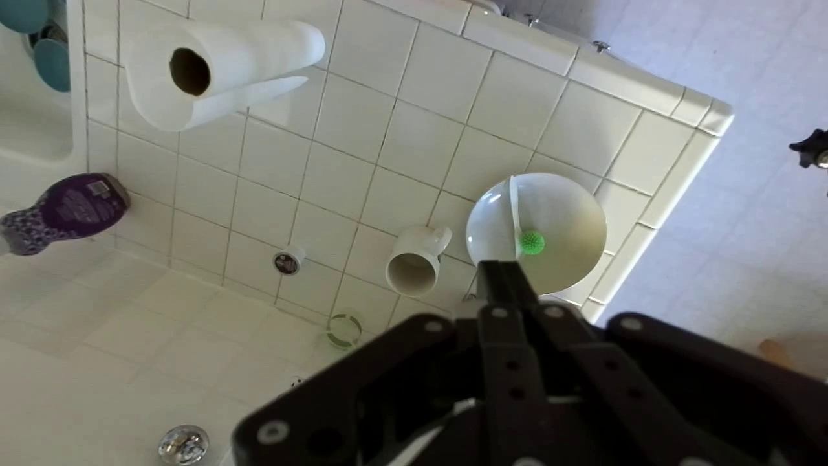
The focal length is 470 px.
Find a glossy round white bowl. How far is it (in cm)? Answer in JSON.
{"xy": [572, 207], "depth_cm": 72.5}
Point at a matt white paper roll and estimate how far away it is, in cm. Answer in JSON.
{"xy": [264, 48], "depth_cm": 53.4}
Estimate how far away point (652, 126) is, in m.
0.674
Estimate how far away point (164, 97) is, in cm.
46.8
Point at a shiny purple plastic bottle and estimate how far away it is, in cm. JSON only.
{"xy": [87, 206], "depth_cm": 80.3}
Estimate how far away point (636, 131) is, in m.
0.680
